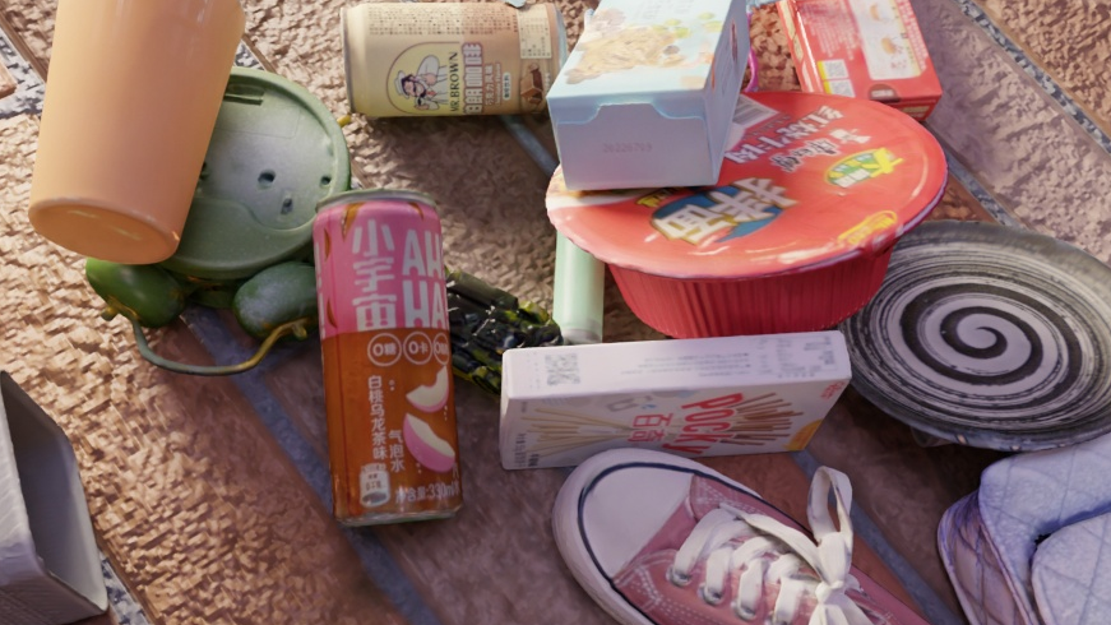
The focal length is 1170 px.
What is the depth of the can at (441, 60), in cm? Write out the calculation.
Edges: (344, 58), (567, 54)
Physical size ≈ 12.0 cm
Apparent size = sqrt((567 - 344)^2 + (58 - 54)^2) = 223 px
Depth = focal length * physical size / apparent size = 1170 * 12.0 / 223 = 63.0 cm
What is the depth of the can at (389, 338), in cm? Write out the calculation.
Edges: (374, 190), (398, 522)
Physical size ≈ 15.1 cm
Apparent size = sqrt((398 - 374)^2 + (522 - 190)^2) = 333 px
Depth = focal length * physical size / apparent size = 1170 * 15.1 / 333 = 53.1 cm
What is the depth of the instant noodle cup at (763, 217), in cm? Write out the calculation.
Edges: (616, 283), (943, 151)
Physical size ≈ 17.5 cm
Apparent size = sqrt((943 - 616)^2 + (283 - 151)^2) = 353 px
Depth = focal length * physical size / apparent size = 1170 * 17.5 / 353 = 58.0 cm
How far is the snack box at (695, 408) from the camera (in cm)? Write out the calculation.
Edges: (500, 410), (845, 388)
Physical size ≈ 16.3 cm
Apparent size = sqrt((845 - 500)^2 + (410 - 388)^2) = 346 px
Depth = focal length * physical size / apparent size = 1170 * 16.3 / 346 = 55.1 cm
